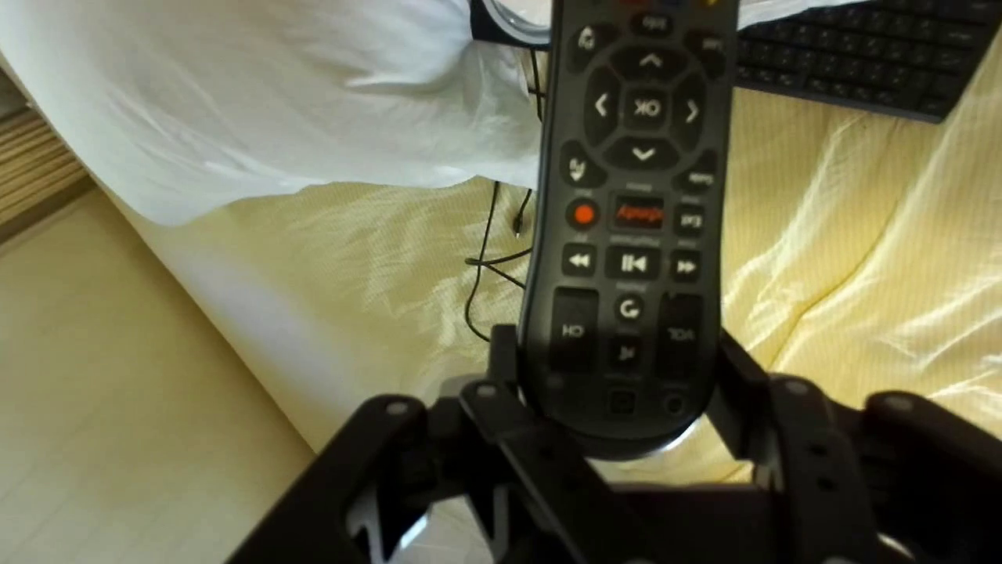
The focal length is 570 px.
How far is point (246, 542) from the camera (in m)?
0.083
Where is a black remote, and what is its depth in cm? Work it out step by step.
Position in the image: (635, 235)
Edge pixels: (536, 221), (720, 232)
Apparent size = sqrt((720 - 536)**2 + (232 - 221)**2) = 184 px
Real size ~ 4.4 cm
Distance = focal length * real size / apparent size = 570 * 4.4 / 184 = 13.6 cm
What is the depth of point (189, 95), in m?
0.528
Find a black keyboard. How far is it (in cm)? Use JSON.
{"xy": [877, 62], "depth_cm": 49.2}
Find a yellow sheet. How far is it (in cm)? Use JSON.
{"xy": [845, 235], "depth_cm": 61.1}
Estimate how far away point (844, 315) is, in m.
0.673
